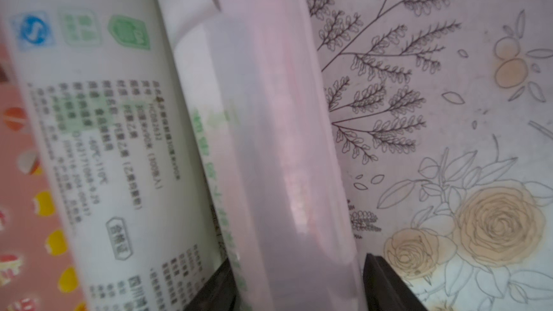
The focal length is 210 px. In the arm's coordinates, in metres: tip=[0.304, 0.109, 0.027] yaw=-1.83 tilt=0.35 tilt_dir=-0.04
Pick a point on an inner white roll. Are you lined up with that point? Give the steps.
Inner white roll: pixel (99, 127)
Spot straight below the gripper: (305, 247)
Offset right in the picture: about -0.061 m
Offset up in the picture: about 0.060 m
Picture right, in the arm's axes = (cos(yaw), sin(yaw)) = (cos(-1.83), sin(-1.83)) = (-0.256, -0.967)
Picture up, in the arm's axes = (-sin(yaw), cos(yaw)) = (0.967, -0.256)
Move = offset right * picture right + offset up * picture up = -0.061 * (-0.256, -0.967) + 0.060 * (0.967, -0.256) = (0.074, 0.044) m
New position = tip + move = (0.304, 0.109) + (0.074, 0.044) = (0.378, 0.153) m
Length of the move = sqrt(0.074^2 + 0.044^2) = 0.086 m
Lined up (within 0.02 m)? 0.086 >= 0.02, so no
